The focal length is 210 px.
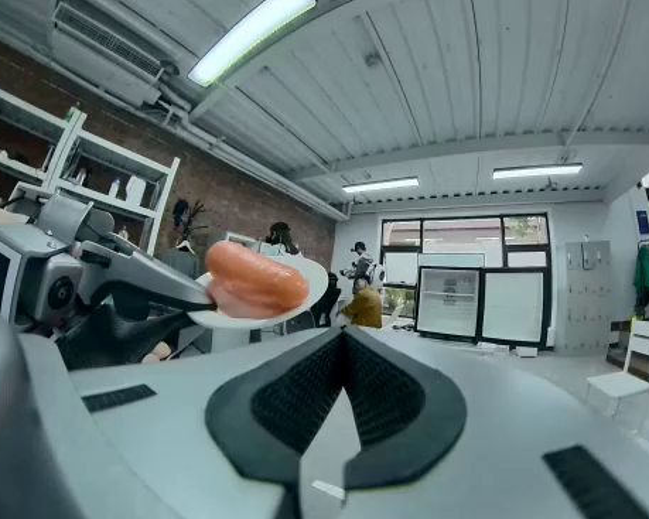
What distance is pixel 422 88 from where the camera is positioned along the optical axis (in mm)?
1441

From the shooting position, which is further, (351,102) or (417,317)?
(351,102)

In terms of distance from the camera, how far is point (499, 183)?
8.996 feet

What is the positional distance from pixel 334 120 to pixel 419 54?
1210mm

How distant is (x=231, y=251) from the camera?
210 mm

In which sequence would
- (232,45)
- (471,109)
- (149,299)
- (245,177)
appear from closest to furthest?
1. (149,299)
2. (232,45)
3. (471,109)
4. (245,177)

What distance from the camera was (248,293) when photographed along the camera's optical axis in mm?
178

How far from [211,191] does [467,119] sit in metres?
3.254

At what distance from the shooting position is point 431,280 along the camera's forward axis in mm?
1500

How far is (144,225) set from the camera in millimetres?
1883

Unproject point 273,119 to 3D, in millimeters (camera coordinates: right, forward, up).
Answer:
(-646, 2197, 1651)

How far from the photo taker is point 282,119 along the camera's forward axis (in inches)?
87.59

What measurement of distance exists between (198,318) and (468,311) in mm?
1641

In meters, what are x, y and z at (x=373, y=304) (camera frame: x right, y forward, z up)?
(0.598, 2.591, -0.565)

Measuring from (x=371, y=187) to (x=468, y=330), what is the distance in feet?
7.670

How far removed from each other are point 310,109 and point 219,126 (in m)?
1.372

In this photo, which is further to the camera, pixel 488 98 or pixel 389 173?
pixel 389 173

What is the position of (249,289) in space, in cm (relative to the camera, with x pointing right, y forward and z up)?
(-6.2, 17.7, -2.6)

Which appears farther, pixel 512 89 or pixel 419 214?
pixel 419 214

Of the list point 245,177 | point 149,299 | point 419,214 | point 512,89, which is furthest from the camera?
point 419,214

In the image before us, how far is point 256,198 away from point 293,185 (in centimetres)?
62.7

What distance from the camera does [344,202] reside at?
4784mm

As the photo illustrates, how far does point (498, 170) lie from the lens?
190.6 centimetres
